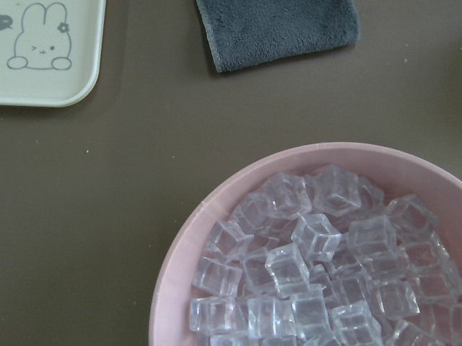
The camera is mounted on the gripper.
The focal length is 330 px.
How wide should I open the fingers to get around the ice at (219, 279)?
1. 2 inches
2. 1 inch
2.

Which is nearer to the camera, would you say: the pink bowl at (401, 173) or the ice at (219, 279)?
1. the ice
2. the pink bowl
2.

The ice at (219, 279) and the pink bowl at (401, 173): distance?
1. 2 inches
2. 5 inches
2.

